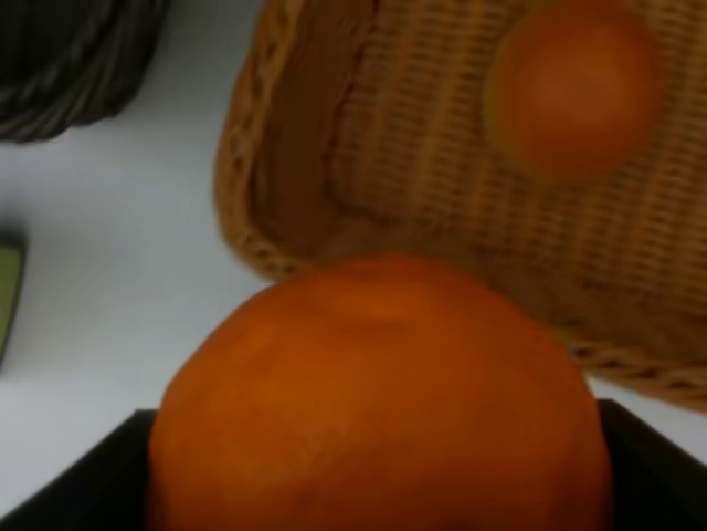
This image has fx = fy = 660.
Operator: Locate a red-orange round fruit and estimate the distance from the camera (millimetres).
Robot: (576, 94), 237 mm
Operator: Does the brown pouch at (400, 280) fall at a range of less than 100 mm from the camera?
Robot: No brown pouch in this image.
